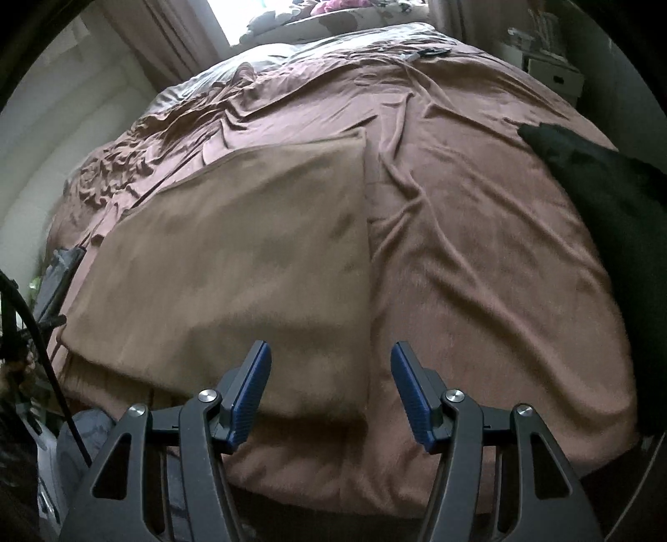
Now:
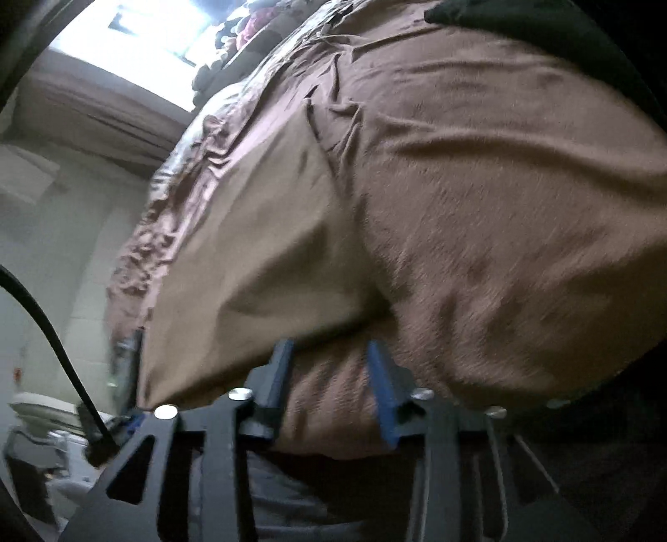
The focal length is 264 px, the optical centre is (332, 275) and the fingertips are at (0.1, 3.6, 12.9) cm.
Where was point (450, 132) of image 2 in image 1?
[487, 299]
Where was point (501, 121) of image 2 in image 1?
[529, 313]
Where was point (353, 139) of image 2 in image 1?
[400, 230]
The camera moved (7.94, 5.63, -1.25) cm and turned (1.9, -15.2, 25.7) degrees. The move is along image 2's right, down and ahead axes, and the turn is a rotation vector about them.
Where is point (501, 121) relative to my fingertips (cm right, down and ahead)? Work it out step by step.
Match in image 1: (529, 313)
Lens distortion: too large to triangulate
Depth by eye: about 13.2 cm
Right of the camera: about 11.9 cm
Down from the camera: about -10.8 cm
From the fingertips = (right, down, depth) - fingertips = (11.9, -10.8, 13.2) - (0.1, 3.6, 12.9) = (11.8, -14.4, 0.3) cm
Between the fingers? no
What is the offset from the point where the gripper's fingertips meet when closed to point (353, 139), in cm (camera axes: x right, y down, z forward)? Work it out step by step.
Match in image 1: (400, 230)
Lens distortion: large, but it mostly cancels out here
Without the rotation = (400, 230) rotated by (-1.9, 15.2, -25.7) degrees = (451, 191)
Disparity in x = 451 - 353 = 98 px
Pixels from centre = 451 - 332 = 119 px
Depth = (focal length * move right - pixels from centre * move ahead) / disparity = (264 * 7.94 - 119 * (-1.25)) / 98 = (2096.16 - (-148.75)) / 98 = 2244.91 / 98 = 22.9 cm
Right of the camera: about 2.0 cm
Down from the camera: about -13.1 cm
From the fingertips = (right, down, depth) - fingertips = (2.0, -13.1, 22.9) - (0.1, 3.6, 12.9) = (1.9, -16.7, 10.0) cm
Between the fingers? no
